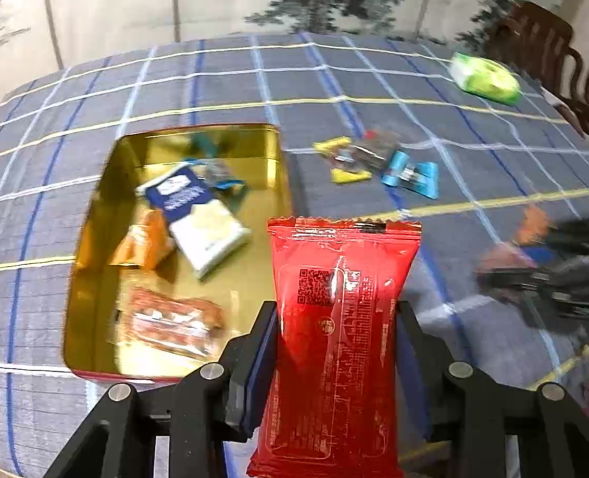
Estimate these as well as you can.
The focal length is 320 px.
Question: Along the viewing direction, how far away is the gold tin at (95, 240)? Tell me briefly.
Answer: Close to 24.3 centimetres.

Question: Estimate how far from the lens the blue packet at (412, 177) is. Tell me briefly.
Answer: 32.8 centimetres, roughly.

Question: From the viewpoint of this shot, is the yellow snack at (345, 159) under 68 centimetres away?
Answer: Yes.

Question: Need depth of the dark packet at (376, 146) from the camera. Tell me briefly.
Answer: About 34.0 centimetres from the camera.

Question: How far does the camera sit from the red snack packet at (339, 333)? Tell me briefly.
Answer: The camera is 10.7 centimetres from the red snack packet at (339, 333).

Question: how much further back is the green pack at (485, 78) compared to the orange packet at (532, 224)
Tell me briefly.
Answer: My estimate is 17.4 centimetres.

